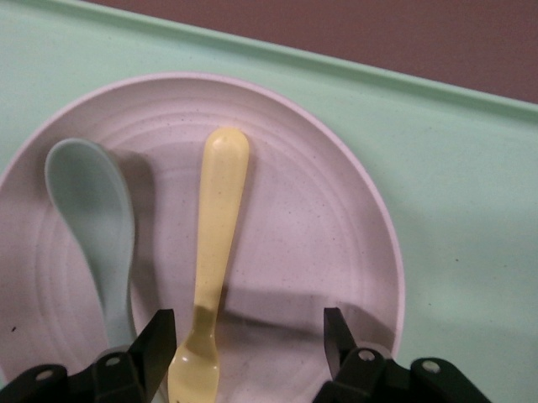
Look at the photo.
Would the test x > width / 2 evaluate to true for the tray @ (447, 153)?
yes
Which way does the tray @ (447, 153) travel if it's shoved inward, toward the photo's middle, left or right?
left
